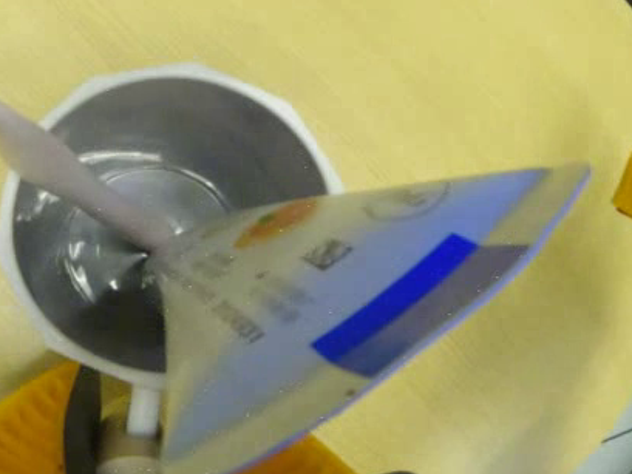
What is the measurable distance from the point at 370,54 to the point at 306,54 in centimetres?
4.4

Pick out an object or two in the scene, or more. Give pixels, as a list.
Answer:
- white cup (197, 132)
- blue-and-white toothpaste tube (351, 301)

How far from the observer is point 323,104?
0.270 meters

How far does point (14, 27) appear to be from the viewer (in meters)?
0.209

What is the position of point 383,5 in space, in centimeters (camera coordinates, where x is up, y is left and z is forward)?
(16.7, -5.8, 29.7)

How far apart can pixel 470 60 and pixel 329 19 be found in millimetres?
111

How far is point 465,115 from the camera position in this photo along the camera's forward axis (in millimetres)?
310

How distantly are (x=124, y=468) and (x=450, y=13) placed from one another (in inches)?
13.97

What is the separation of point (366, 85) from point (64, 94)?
17.6 centimetres

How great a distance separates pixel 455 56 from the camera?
0.313 m

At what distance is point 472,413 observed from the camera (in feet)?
0.976

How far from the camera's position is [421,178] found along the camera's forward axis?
0.291m

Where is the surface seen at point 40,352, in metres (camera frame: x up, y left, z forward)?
(-0.070, 0.126, 0.207)

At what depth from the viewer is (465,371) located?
295 millimetres

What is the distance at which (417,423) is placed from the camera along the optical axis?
28.2cm
